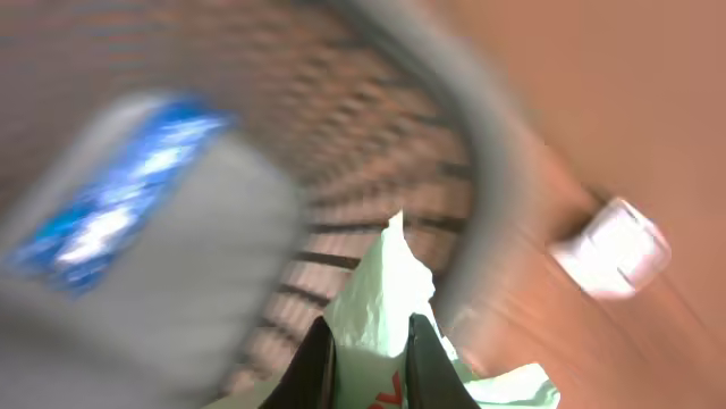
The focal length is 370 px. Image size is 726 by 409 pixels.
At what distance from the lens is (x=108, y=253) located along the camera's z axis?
13.12 inches

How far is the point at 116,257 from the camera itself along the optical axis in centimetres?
33.6

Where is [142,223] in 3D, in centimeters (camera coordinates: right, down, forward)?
(-21.1, 1.6, 34.7)

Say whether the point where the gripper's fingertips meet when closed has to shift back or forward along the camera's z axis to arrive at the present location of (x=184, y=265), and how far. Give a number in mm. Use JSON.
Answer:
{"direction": "forward", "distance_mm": 265}

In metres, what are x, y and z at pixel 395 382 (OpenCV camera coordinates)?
(0.006, 0.032, 0.066)

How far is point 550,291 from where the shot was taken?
59.8cm

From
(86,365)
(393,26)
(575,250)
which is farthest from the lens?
(575,250)

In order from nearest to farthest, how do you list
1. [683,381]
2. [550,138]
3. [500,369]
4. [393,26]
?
[393,26] < [500,369] < [550,138] < [683,381]

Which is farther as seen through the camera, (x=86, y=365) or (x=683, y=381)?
(x=683, y=381)

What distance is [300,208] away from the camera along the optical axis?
16.08 inches

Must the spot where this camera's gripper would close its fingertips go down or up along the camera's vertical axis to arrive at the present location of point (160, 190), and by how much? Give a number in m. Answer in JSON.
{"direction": "up", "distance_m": 0.049}

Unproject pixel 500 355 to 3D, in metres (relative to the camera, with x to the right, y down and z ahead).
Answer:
(0.200, 0.218, 0.539)

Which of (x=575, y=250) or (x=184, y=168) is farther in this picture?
(x=575, y=250)

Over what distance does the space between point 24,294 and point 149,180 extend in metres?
0.134

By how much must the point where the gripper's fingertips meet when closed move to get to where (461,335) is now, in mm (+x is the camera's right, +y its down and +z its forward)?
(135, 147, 417)

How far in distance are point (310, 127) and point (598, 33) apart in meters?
0.392

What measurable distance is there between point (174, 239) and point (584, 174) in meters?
0.662

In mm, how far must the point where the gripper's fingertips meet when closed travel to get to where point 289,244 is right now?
318

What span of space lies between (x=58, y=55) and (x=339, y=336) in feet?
1.117

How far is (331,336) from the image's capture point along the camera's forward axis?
0.256ft

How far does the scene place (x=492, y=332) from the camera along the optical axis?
53.6cm

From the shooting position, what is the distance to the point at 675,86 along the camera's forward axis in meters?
0.468

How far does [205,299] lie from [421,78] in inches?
11.64

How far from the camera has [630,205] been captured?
1.930 feet

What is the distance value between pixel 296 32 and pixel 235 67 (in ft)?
0.302

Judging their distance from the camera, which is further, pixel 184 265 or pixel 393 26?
pixel 184 265

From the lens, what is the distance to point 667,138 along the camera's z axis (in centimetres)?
52.5
